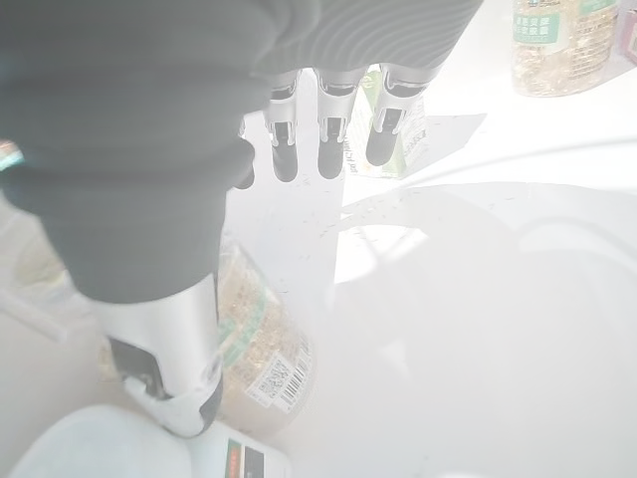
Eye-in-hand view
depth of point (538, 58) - 189 mm
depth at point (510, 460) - 84 mm
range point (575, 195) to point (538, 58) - 110 mm
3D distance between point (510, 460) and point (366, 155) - 128 mm
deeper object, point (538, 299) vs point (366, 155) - point (366, 155)
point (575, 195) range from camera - 137 mm
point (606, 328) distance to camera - 96 mm
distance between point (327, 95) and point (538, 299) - 110 mm
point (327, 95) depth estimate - 123 mm
